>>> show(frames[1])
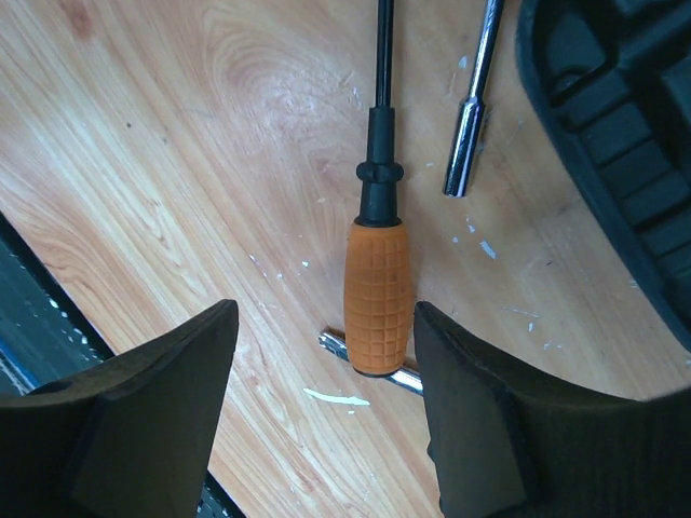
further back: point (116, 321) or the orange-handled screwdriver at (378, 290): Point (116, 321).
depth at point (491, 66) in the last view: 144 mm.
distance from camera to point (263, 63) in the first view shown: 164 mm.
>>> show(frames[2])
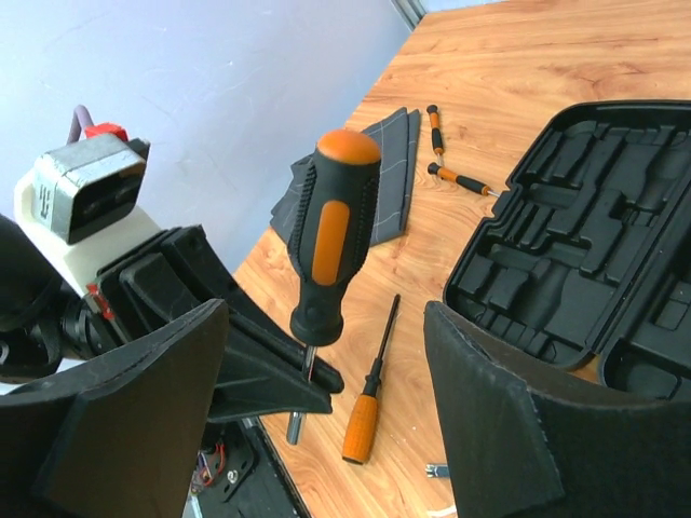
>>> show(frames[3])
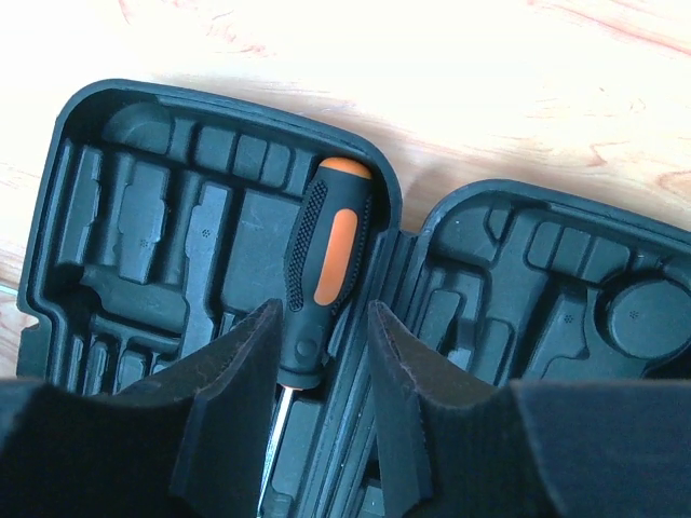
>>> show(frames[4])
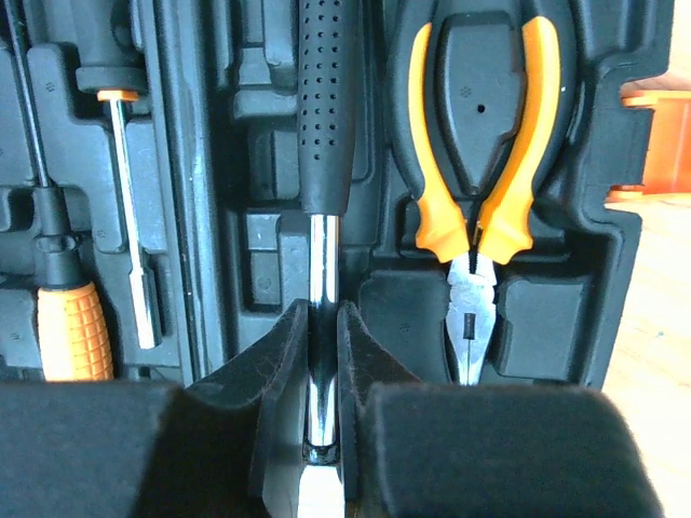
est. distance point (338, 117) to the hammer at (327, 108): 4 mm.
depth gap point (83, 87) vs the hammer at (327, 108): 23 mm.
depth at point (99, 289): 185 mm.
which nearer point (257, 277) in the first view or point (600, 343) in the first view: Point (600, 343) in the first view.
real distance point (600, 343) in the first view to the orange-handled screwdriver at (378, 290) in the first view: 94 mm.
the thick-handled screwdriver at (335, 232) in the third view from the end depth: 162 mm.
